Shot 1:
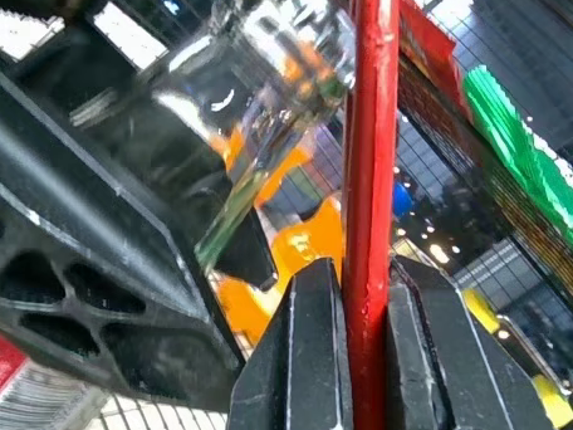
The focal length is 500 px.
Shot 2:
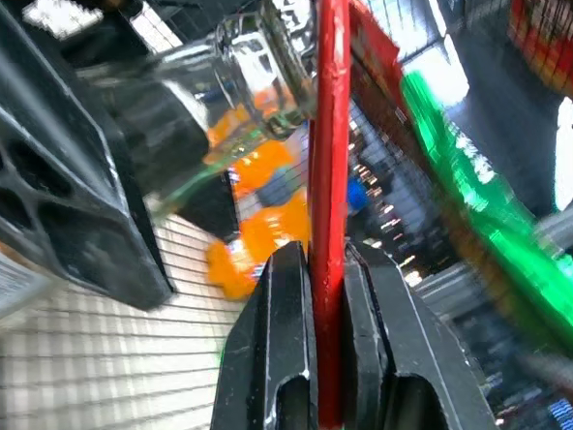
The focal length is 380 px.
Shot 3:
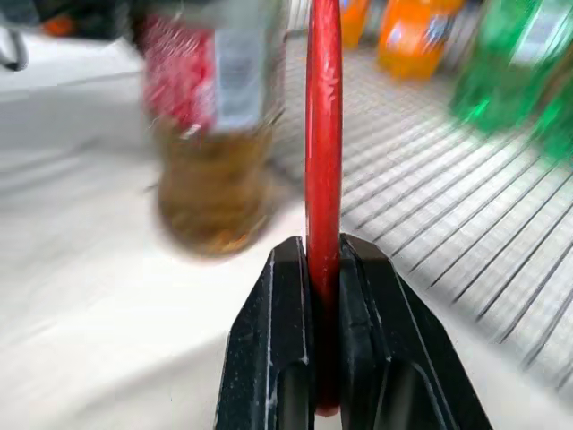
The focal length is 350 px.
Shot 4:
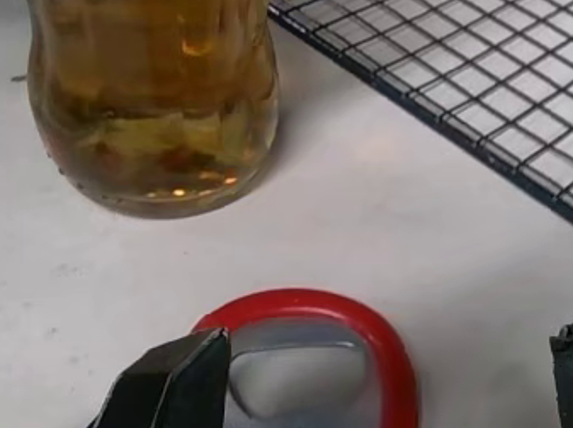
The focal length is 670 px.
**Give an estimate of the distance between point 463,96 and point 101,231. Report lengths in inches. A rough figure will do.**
Roughly 4 in

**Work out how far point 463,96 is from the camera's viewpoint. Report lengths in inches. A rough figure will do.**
Roughly 7 in

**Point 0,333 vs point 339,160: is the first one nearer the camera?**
Yes

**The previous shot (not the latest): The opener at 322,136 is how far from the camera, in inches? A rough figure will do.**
Roughly 3 in

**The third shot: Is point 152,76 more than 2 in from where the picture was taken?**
Yes

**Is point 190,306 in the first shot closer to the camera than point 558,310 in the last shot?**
Yes

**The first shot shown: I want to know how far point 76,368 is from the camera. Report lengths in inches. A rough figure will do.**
Roughly 3 in

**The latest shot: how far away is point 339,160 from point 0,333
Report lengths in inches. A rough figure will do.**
Roughly 3 in

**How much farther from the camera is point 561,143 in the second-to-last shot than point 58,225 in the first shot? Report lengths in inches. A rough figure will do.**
7 in

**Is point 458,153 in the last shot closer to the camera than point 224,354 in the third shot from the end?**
No

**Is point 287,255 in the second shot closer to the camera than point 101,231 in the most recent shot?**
Yes

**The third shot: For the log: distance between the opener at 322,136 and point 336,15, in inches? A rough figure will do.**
Roughly 1 in

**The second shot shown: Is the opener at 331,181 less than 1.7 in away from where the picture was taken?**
No

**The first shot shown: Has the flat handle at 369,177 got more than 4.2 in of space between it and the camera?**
No

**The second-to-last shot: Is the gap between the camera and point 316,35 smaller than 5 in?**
Yes

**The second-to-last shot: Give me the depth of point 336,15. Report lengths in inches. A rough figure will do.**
Roughly 3 in

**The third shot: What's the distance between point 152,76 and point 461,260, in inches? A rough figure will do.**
Roughly 7 in

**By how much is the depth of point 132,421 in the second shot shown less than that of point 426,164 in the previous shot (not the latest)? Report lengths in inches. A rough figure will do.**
2 in

